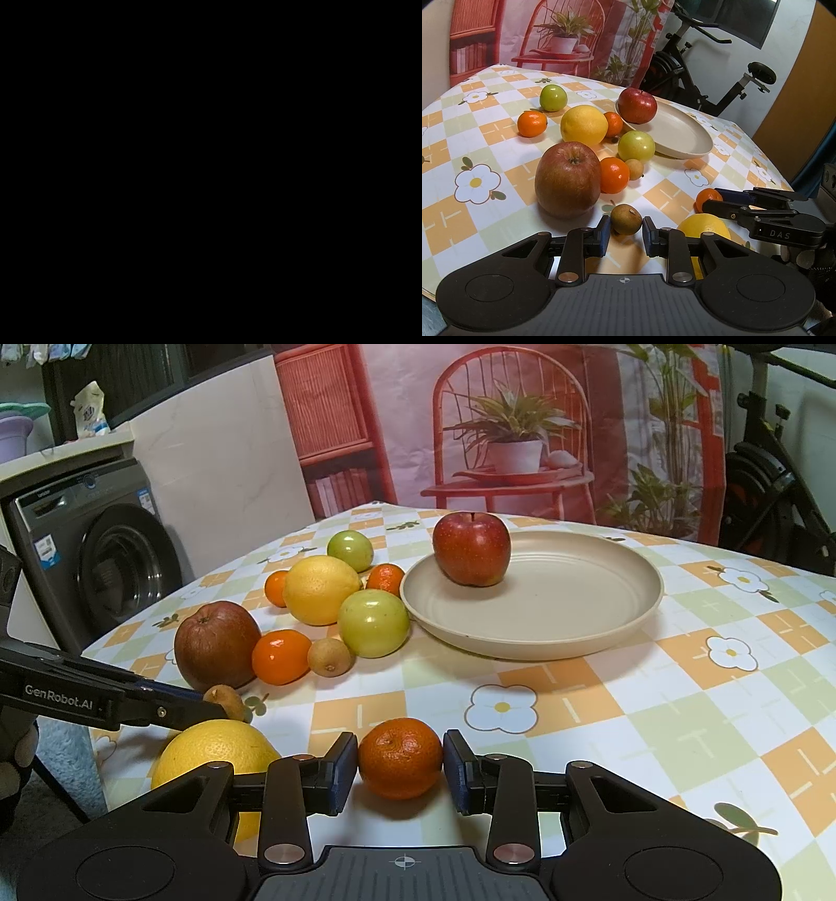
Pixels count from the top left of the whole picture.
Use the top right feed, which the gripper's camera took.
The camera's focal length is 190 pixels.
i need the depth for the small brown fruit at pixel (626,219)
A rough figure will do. 15 cm
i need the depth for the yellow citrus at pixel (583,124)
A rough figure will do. 21 cm
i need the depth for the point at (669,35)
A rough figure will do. 113 cm
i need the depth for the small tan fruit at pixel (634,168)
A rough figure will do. 22 cm
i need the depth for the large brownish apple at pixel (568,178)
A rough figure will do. 14 cm
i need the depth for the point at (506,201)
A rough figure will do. 16 cm
